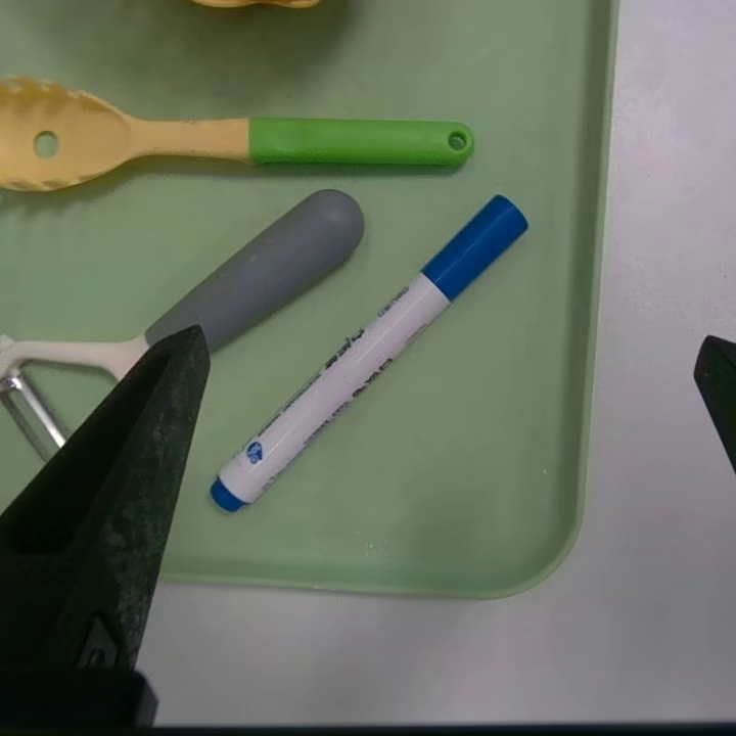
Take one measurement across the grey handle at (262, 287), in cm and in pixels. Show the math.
True span ≈ 2.3 cm
Opposite edges: (236, 252), (278, 308)
Apparent span = √((278 - 236)² + (308 - 252)²) = 70 px
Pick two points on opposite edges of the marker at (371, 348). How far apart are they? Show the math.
True span ≈ 14.6 cm
Opposite edges: (217, 503), (514, 206)
Apparent span = √((514 - 217)² + (503 - 206)²) = 420 px
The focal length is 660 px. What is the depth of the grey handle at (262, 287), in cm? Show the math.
Depth = focal length × true span / apparent span = 660 × 2.3 / 70 = 21.7 cm
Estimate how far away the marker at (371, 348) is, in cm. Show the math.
Depth = focal length × true span / apparent span = 660 × 14.6 / 420 = 22.9 cm
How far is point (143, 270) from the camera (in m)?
0.242
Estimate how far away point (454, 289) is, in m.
0.228
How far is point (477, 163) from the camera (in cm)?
23.7
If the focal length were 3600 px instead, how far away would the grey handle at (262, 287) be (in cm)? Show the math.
Depth = focal length × true span / apparent span = 3600 × 2.3 / 70 = 118.3 cm
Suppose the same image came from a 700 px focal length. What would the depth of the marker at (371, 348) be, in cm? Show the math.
Depth = focal length × true span / apparent span = 700 × 14.6 / 420 = 24.3 cm
